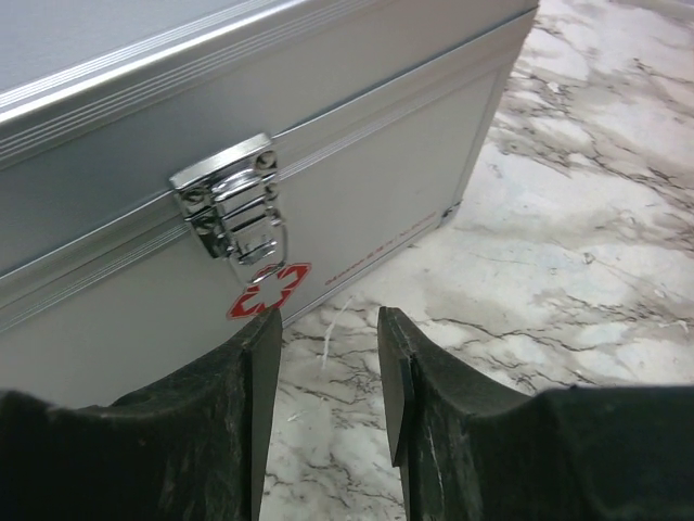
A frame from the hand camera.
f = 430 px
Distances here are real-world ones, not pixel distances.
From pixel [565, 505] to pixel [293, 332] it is 20 cm.
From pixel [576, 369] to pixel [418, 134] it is 15 cm.
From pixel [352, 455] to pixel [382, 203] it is 11 cm.
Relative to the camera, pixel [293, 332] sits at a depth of 22 cm.
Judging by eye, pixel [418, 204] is 21 cm from the camera.
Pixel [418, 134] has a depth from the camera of 16 cm.
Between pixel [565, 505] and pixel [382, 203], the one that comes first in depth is pixel [565, 505].
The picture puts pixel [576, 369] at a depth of 22 cm.
